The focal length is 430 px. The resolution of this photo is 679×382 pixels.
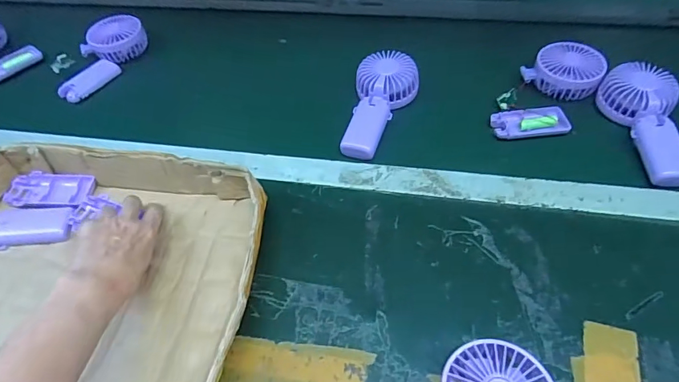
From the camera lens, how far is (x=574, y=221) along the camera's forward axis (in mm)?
480

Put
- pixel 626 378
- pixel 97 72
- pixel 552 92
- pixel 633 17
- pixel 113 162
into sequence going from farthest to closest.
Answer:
pixel 633 17
pixel 97 72
pixel 552 92
pixel 113 162
pixel 626 378

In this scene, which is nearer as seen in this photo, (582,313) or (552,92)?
(582,313)

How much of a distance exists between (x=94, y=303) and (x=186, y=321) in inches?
3.62

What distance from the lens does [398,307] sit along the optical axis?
426mm

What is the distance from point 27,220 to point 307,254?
13.13 inches

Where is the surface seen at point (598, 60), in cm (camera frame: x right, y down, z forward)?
(35.2, -17.8, 58.1)

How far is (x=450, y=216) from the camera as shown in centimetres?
48.7

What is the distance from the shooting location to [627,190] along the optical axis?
1.582 ft

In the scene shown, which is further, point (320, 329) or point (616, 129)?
point (616, 129)

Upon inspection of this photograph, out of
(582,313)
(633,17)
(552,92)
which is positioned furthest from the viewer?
(633,17)

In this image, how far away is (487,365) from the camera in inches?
13.59

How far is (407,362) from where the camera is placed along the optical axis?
0.392 m

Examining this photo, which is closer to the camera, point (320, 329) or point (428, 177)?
point (320, 329)

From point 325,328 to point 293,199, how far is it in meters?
0.163

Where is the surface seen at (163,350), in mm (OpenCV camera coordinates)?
(-164, 149, 404)

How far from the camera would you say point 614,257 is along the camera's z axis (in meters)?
0.451

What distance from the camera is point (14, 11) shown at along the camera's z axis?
3.419ft

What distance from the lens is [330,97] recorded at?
0.867m

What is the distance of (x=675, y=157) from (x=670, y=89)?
10.4cm

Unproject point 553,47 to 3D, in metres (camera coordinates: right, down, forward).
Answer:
(0.302, -0.203, 0.604)

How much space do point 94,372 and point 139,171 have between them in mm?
232

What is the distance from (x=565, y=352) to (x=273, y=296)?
280mm
